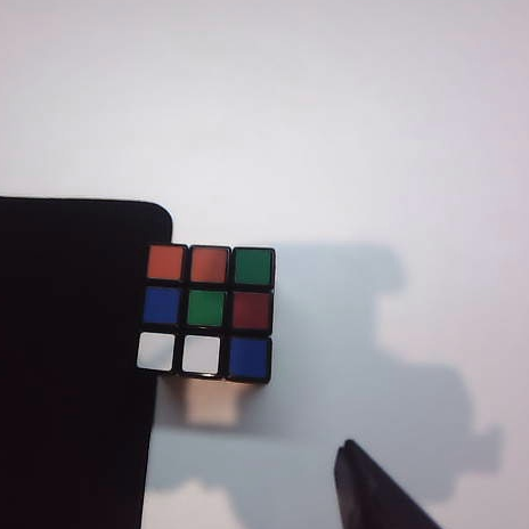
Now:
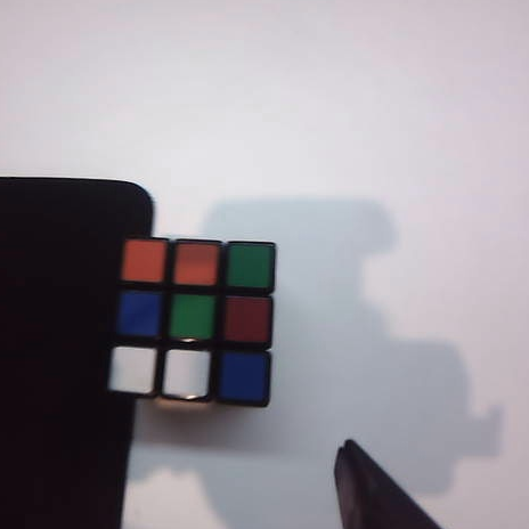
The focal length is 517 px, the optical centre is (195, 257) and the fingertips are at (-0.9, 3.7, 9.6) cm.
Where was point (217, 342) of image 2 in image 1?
[226, 329]
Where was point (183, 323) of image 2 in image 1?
[198, 313]
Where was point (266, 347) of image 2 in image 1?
[267, 333]
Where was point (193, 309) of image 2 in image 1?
[206, 302]
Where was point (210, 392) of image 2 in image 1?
[220, 371]
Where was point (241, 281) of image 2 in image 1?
[245, 279]
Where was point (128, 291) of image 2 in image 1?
[152, 287]
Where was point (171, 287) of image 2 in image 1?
[188, 284]
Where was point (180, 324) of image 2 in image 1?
[196, 314]
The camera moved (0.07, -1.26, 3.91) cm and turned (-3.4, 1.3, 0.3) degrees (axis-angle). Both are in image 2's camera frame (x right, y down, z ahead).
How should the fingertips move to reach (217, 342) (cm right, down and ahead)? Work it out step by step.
In image 1: (226, 329)
Lens distortion: small
Without the rotation = (226, 329) rotated by (3.4, -1.3, -0.3) degrees = (214, 298)
Disparity in y = 298 − 342 = -44 px
Pixels from centre = 298 − 257 = 41 px
Depth = (focal length × move down − pixels from centre × move ahead) ÷ disparity = (517 × (-1.26) − 41 × 3.91) ÷ (-44) = (-651.42 − 160.31) ÷ (-44) = -811.73 ÷ (-44) = 18.4 cm
Right of the camera = (x − centre x) × depth ÷ focal length = (217 − 195) × 18.4 ÷ 517 = 0.8 cm
Down from the camera = (y − centre y) × depth ÷ focal length = (342 − 257) × 18.4 ÷ 517 = 3.0 cm
Offset = (right, down, depth) − fingertips = (0.8, 3.0, 18.4) − (-0.9, 3.7, 9.6) = (1.7, -0.7, 8.8) cm
Between the fingers? no
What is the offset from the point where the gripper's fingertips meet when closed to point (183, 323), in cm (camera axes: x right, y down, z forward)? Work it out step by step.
In image 1: (198, 313)
Lens distortion: small
Without the rotation = (198, 313) rotated by (3.4, -1.3, -0.3) degrees = (186, 282)
Disparity in y = 282 − 323 = -41 px
Pixels from centre = 282 − 257 = 25 px
Depth = (focal length × move down − pixels from centre × move ahead) ÷ disparity = (517 × (-1.26) − 25 × 3.91) ÷ (-41) = (-651.42 − 97.75) ÷ (-41) = -749.17 ÷ (-41) = 18.3 cm
Right of the camera = (x − centre x) × depth ÷ focal length = (183 − 195) × 18.3 ÷ 517 = -0.4 cm
Down from the camera = (y − centre y) × depth ÷ focal length = (323 − 257) × 18.3 ÷ 517 = 2.3 cm
Offset = (right, down, depth) − fingertips = (-0.4, 2.3, 18.3) − (-0.9, 3.7, 9.6) = (0.5, -1.4, 8.7) cm
Between the fingers? no
